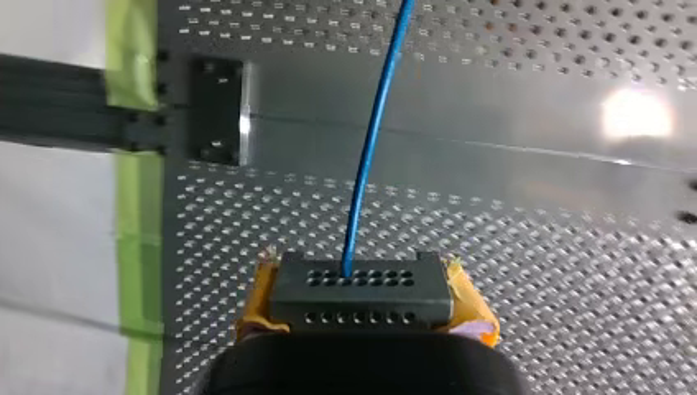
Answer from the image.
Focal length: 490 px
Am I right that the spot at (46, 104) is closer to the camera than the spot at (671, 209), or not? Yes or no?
no
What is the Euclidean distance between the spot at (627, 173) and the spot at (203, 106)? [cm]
39.2 cm
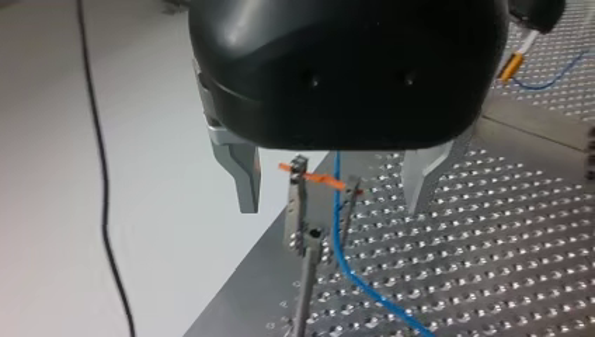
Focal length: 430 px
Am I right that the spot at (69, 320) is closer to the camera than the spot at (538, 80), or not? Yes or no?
no
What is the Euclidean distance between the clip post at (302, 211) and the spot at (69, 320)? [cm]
102.3 cm
